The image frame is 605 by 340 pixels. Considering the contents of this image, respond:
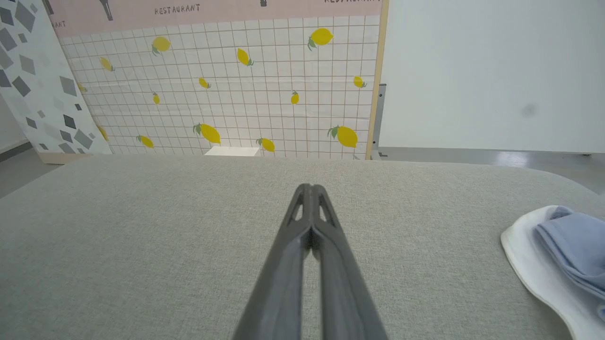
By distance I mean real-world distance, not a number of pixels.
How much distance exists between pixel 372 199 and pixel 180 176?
32.7 cm

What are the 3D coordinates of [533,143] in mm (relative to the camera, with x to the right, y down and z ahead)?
(1034, -118, 1015)

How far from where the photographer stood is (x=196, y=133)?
1.041m

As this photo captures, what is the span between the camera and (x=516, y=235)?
0.252 metres

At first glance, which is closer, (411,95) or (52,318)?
(52,318)

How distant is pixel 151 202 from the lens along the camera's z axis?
345 millimetres

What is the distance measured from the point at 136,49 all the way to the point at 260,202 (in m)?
0.952

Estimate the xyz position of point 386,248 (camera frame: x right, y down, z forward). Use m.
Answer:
(0.091, 0.087, 0.254)

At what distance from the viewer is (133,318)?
0.668 ft

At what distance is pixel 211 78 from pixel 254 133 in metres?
0.270

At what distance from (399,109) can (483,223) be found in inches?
33.16

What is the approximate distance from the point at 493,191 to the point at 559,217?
0.101 metres

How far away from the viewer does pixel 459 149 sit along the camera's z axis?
1.082m

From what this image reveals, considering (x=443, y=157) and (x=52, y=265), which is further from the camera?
(x=443, y=157)

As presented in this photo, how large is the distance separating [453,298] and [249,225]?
225mm

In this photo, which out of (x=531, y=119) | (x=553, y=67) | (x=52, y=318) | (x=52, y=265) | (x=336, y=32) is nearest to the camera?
(x=52, y=318)

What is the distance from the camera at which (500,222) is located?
286 mm

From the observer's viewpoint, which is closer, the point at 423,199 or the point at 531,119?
the point at 423,199

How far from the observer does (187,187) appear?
377mm

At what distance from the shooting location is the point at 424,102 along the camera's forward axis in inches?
39.30

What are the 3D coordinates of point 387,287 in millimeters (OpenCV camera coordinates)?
(79, 111, 216)

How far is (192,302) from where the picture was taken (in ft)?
0.703

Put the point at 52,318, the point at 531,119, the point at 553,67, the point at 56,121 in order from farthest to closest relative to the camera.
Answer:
the point at 56,121, the point at 531,119, the point at 553,67, the point at 52,318
